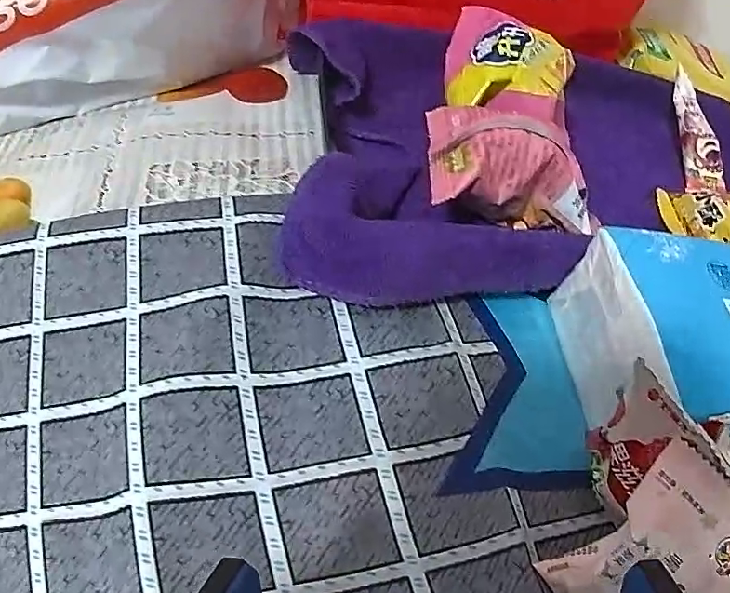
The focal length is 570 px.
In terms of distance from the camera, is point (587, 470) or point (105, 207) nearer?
point (587, 470)

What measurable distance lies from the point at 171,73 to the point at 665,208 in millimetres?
303

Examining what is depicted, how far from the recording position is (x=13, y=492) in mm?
164

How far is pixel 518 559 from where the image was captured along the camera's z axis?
16.9 cm

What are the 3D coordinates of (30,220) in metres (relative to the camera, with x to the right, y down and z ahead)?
(-0.166, -0.046, 0.249)

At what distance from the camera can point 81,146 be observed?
289mm

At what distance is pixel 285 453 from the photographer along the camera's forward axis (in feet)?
0.62

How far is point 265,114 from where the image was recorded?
321 millimetres

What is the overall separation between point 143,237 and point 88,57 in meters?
0.14

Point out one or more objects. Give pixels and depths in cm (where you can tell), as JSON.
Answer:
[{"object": "yellow-pink pack", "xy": [498, 59], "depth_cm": 27.8}, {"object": "pink pack", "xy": [498, 156], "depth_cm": 23.1}, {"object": "slim stick pack", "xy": [696, 138], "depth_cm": 33.5}, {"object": "purple towel", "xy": [378, 208]}]

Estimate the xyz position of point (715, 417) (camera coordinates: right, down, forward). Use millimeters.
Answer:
(112, 35, 155)

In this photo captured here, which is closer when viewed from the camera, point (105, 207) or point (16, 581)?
point (16, 581)

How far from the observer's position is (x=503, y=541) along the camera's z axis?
0.568 ft

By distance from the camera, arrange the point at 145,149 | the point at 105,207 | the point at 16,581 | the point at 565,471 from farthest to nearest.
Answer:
the point at 145,149, the point at 105,207, the point at 565,471, the point at 16,581

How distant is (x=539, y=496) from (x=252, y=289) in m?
0.14

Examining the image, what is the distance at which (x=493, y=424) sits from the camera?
0.663 feet

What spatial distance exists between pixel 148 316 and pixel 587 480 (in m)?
0.18

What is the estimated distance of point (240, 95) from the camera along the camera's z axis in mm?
331
